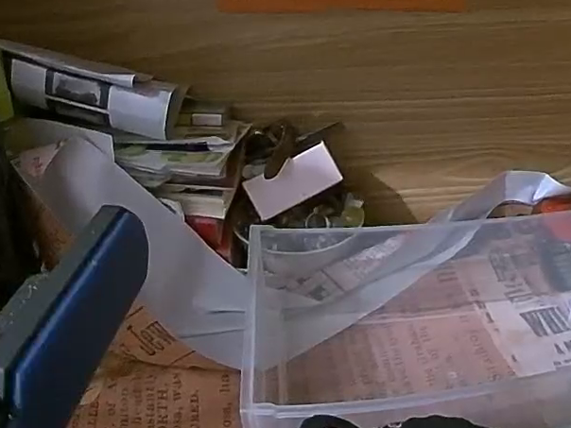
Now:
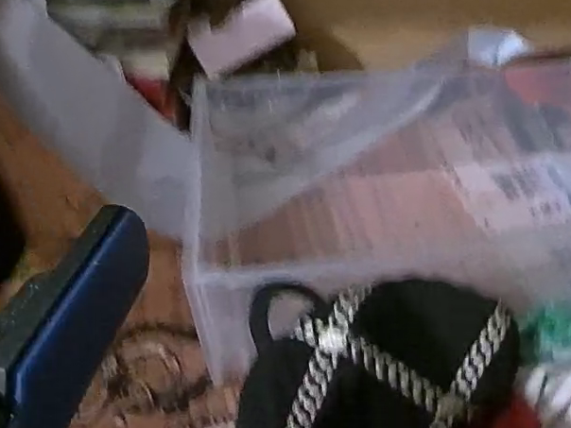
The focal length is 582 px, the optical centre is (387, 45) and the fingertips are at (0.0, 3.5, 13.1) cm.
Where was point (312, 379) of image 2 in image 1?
out of view
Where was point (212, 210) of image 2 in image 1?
[264, 342]
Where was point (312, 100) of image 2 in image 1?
[357, 242]
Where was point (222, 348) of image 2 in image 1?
out of view
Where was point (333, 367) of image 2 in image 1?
out of view
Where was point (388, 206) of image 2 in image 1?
[424, 344]
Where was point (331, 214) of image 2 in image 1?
[373, 351]
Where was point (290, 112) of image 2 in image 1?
[337, 253]
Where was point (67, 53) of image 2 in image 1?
[131, 194]
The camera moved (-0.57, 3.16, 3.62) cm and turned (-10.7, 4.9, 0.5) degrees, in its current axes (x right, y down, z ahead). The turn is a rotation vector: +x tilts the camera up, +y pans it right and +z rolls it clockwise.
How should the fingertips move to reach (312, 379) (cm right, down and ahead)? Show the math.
Same point in image 1: out of view, so can't triangulate
Estimated depth: about 16.6 cm
Right of the camera: about -2.5 cm
Down from the camera: about 10.9 cm
From the fingertips = (right, down, depth) - fingertips = (-2.5, 10.9, 16.6) - (0.0, 3.5, 13.1) = (-2.5, 7.4, 3.5) cm
Between the fingers? no
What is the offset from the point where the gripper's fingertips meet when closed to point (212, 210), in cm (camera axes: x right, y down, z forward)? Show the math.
Same point in image 1: (264, 342)
Lens distortion: too large to triangulate
Estimated depth: about 26.9 cm
Right of the camera: about -8.7 cm
Down from the camera: about 8.1 cm
From the fingertips = (right, down, depth) - fingertips = (-8.7, 8.1, 26.9) - (0.0, 3.5, 13.1) = (-8.7, 4.6, 13.8) cm
Between the fingers? no
